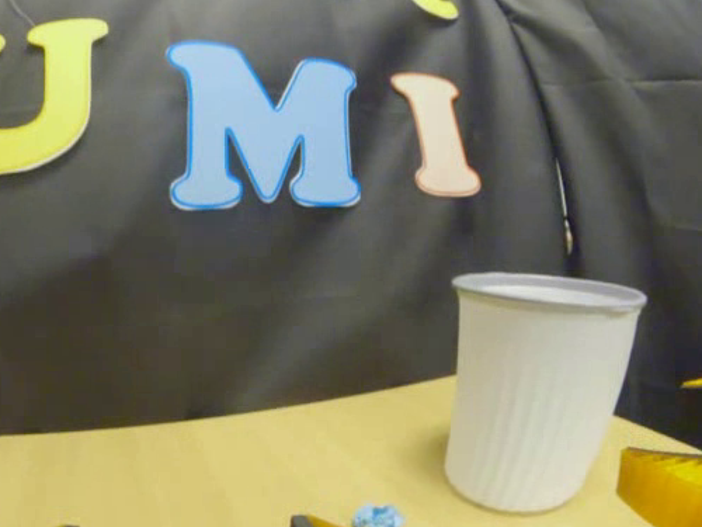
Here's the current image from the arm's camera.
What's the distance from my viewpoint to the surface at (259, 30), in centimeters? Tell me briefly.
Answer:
The z-distance from the camera to the surface at (259, 30) is 57.3 centimeters.
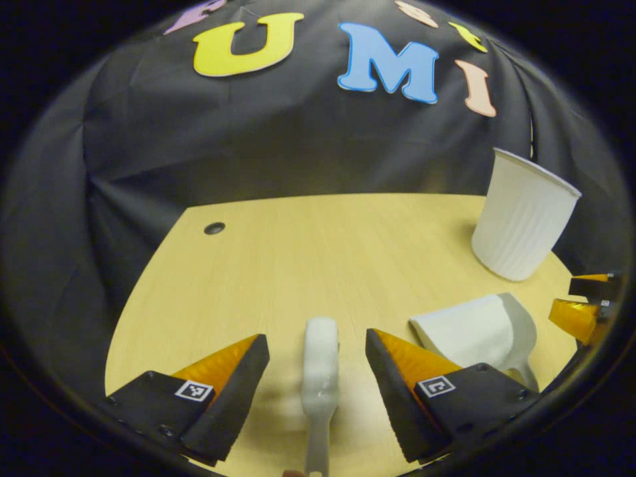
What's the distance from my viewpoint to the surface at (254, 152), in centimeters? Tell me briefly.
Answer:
The z-distance from the camera to the surface at (254, 152) is 43.1 centimeters.
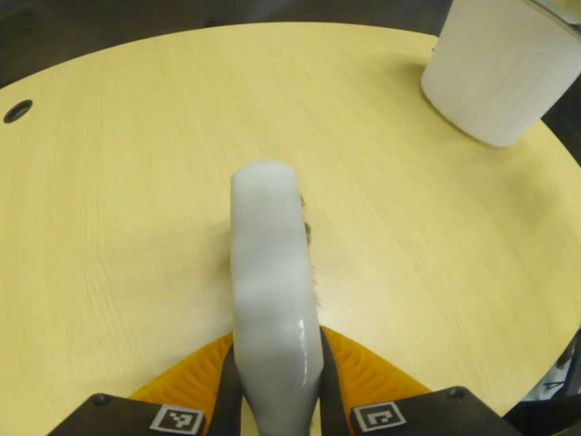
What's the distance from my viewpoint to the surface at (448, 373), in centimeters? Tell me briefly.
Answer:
The z-distance from the camera to the surface at (448, 373) is 20.0 centimeters.
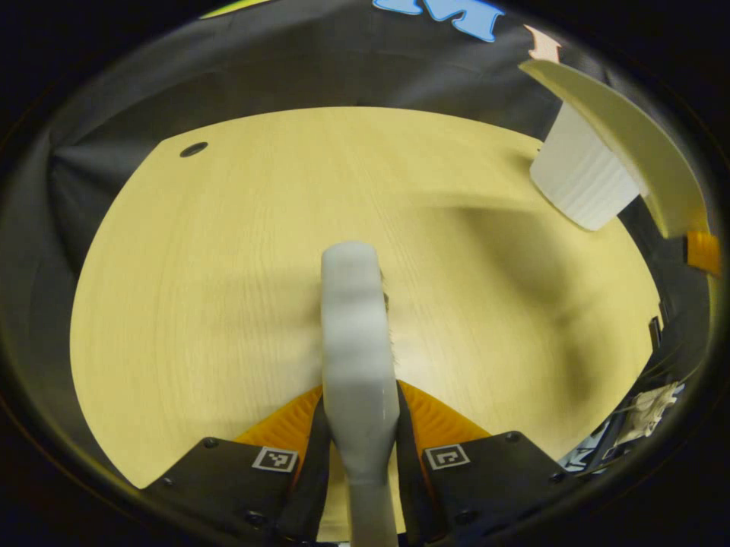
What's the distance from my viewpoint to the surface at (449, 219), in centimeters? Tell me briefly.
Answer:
The z-distance from the camera to the surface at (449, 219) is 28.9 centimeters.
